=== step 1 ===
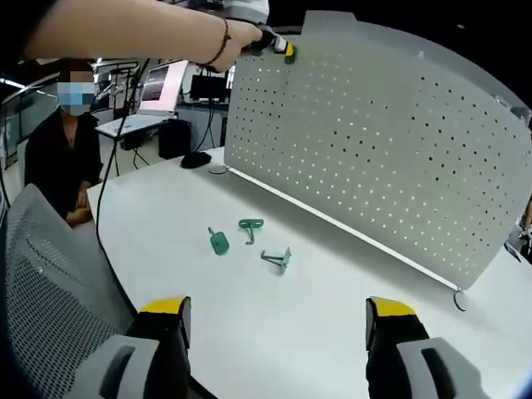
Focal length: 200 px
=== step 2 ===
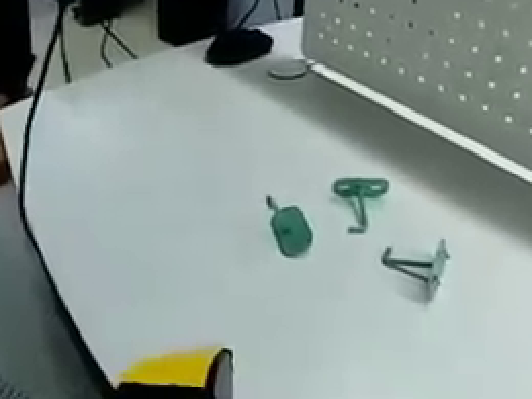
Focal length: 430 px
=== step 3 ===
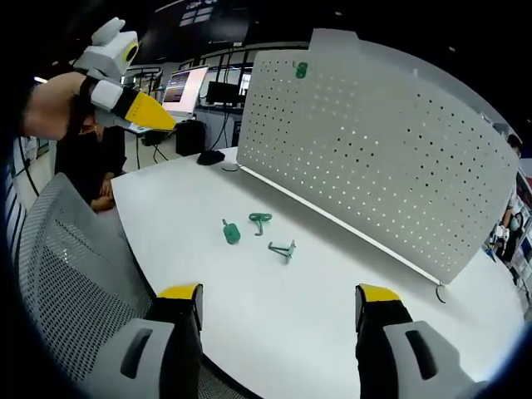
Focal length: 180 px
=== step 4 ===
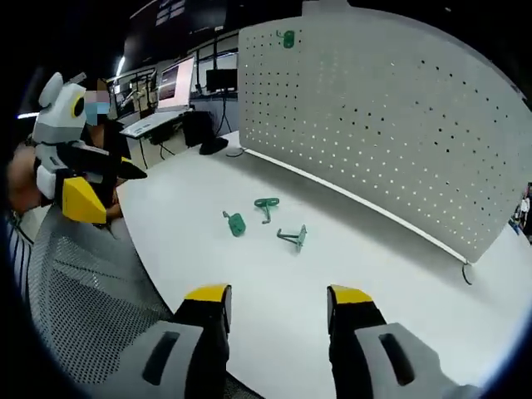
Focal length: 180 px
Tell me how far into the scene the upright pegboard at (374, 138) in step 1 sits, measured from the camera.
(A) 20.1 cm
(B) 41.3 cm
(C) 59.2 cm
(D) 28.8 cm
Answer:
D
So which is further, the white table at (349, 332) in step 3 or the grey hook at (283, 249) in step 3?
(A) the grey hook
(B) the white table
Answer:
A
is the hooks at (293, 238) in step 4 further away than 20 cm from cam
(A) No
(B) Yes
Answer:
B
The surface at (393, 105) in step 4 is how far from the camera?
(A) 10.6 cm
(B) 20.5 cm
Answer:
B
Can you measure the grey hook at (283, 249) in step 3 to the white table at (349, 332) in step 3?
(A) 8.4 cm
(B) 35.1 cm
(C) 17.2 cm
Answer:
C
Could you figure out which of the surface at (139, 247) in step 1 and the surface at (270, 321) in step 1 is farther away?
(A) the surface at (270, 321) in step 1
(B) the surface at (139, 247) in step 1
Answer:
B
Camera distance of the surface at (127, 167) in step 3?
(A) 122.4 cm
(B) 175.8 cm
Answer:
B
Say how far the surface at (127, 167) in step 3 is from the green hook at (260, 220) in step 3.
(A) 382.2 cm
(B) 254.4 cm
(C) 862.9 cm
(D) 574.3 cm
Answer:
B
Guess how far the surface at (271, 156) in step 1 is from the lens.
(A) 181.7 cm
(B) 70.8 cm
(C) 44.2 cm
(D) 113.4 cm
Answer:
C
